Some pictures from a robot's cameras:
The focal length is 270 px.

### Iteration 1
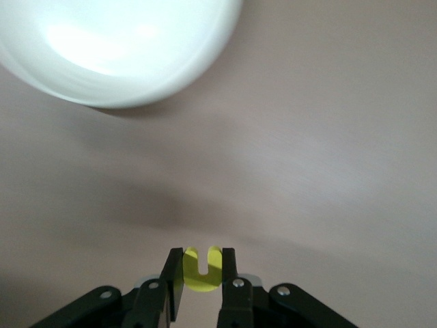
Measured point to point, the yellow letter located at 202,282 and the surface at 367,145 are 0.179 m apart.
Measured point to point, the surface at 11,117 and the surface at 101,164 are 0.085 m apart.

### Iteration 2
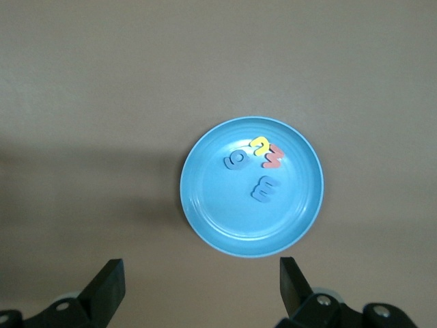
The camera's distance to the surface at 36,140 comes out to 0.370 m.
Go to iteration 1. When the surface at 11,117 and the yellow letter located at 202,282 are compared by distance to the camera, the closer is the yellow letter located at 202,282.
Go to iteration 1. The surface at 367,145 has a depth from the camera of 0.228 m.
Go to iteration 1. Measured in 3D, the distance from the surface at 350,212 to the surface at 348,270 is 0.054 m.
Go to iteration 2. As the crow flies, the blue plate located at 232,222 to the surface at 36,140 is 0.301 m.
